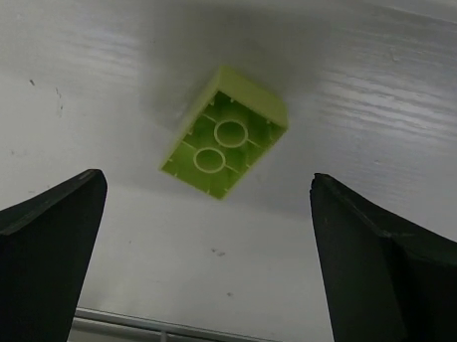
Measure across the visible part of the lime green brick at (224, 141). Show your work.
Actual size ≈ 4.9 cm
Edge pixels: (197, 187), (258, 86)
Apparent size = √((258 − 197)² + (187 − 86)²) = 118 px
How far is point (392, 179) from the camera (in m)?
0.183
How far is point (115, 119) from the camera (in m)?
0.176
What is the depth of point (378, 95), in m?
0.159
